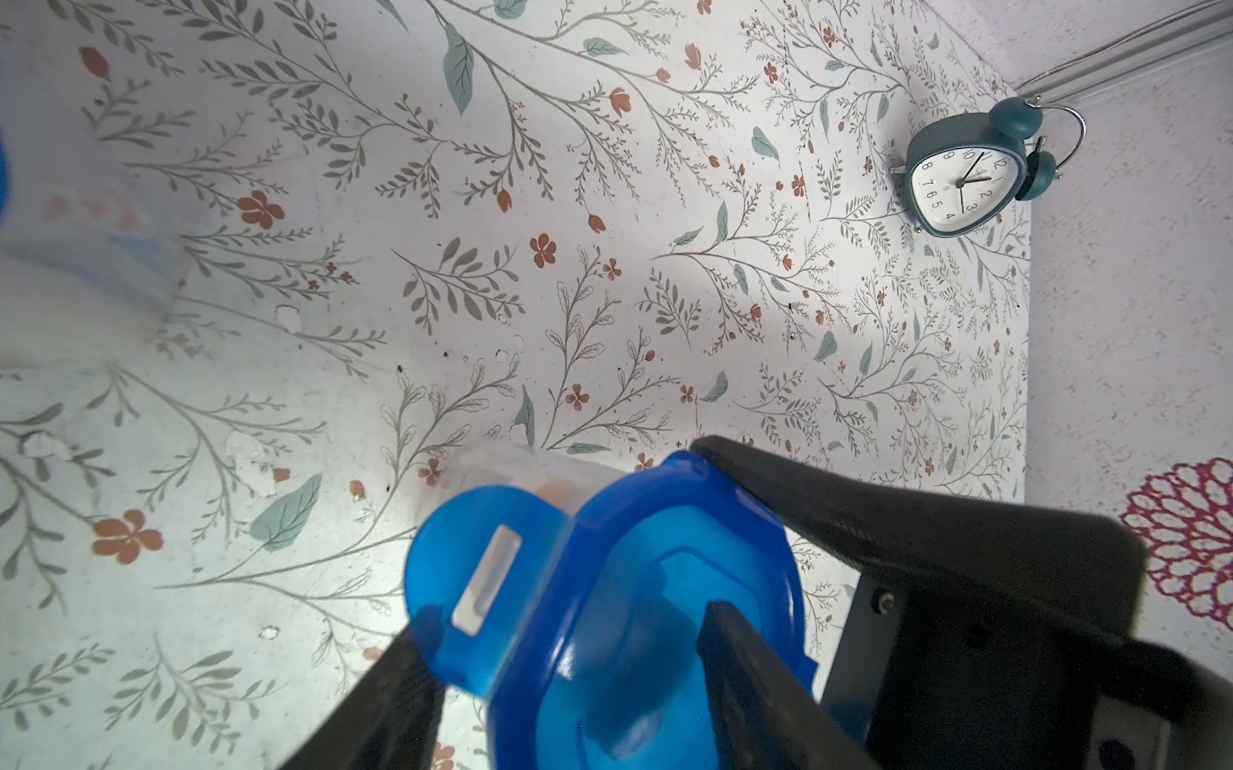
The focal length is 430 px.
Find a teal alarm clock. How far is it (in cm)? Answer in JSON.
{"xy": [973, 169], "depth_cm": 37.9}
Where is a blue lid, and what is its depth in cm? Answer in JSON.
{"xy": [584, 664], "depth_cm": 9.5}
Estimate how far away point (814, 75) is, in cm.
33.7
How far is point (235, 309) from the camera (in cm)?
17.3
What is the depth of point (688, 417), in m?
0.278
